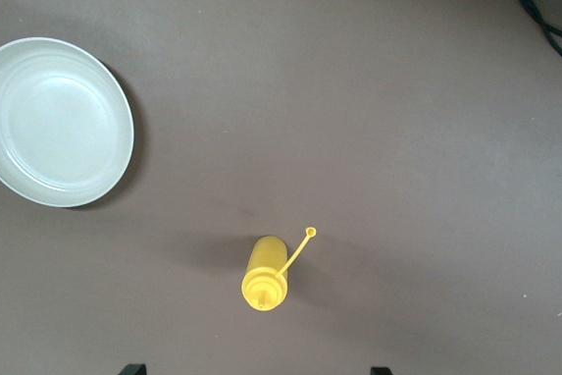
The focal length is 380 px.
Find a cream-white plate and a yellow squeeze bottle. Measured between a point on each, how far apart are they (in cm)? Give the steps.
Cream-white plate: pixel (52, 125), depth ≈ 47.9 cm
Yellow squeeze bottle: pixel (263, 287), depth ≈ 38.2 cm
Offset across the image ≈ 33.6 cm
Depth offset = 47.9 - 38.2 = 9.7 cm
Total distance = √(offset across the image² + depth offset²) = √(33.6² + 9.7²) = 35.0 cm
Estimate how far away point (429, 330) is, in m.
0.56
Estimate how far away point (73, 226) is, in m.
0.52
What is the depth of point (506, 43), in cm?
46.6
